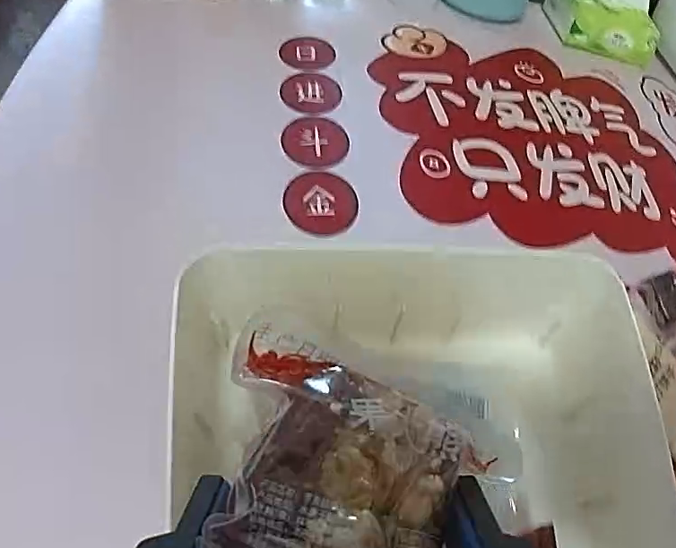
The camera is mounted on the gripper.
camera depth of the spot at pixel (x=391, y=331) = 34 cm.
farther target (the spot at pixel (x=315, y=330), the spot at pixel (x=470, y=149)) = The spot at pixel (x=470, y=149).
depth at the spot at pixel (x=136, y=495) = 28 cm.
sensor-to-spot at pixel (x=138, y=440) distance = 30 cm.
sensor-to-spot at pixel (x=587, y=345) distance = 32 cm.
sensor-to-spot at pixel (x=213, y=356) distance = 31 cm.
3D distance between the spot at pixel (x=470, y=149) and the spot at pixel (x=315, y=330) = 23 cm.
distance the spot at pixel (x=138, y=440) to the spot at pixel (x=213, y=356) = 7 cm.
